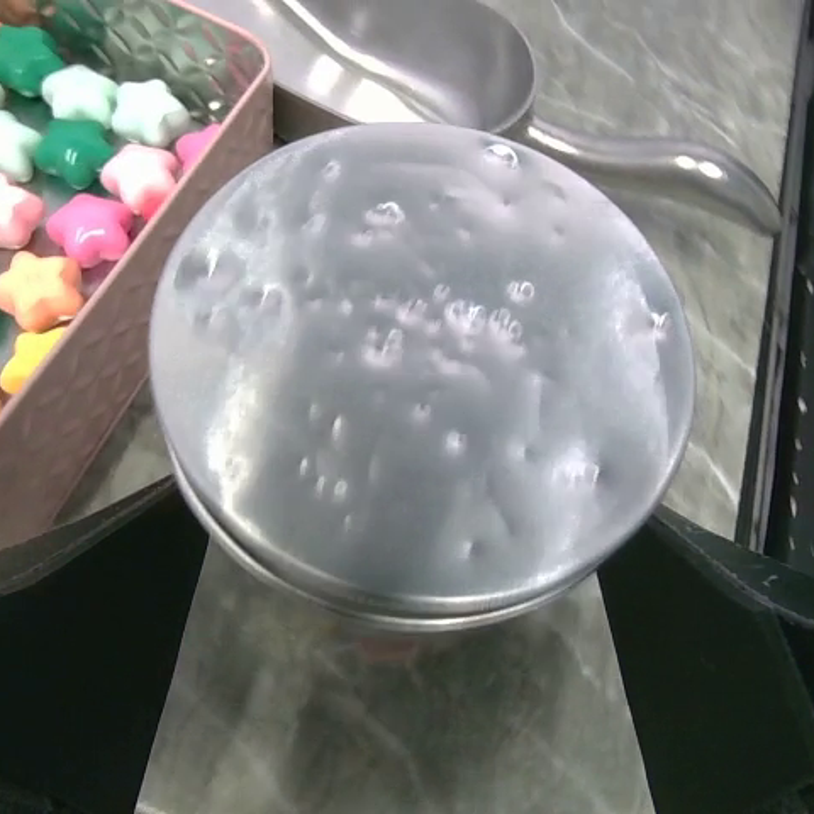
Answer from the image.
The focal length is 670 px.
Between the shiny silver metal scoop near (355, 60) and the round metal lid near (423, 355), how far is it? Measure in inches.
=> approximately 8.5 in
Before I do anything, I need to know how wide the round metal lid is. Measure in inches.
=> approximately 3.2 in
depth from camera for the shiny silver metal scoop near (355, 60)
Measure in inches.
=> approximately 10.5 in
Compute the depth of the round metal lid in camera coordinates. Measure in inches.
=> approximately 3.9 in
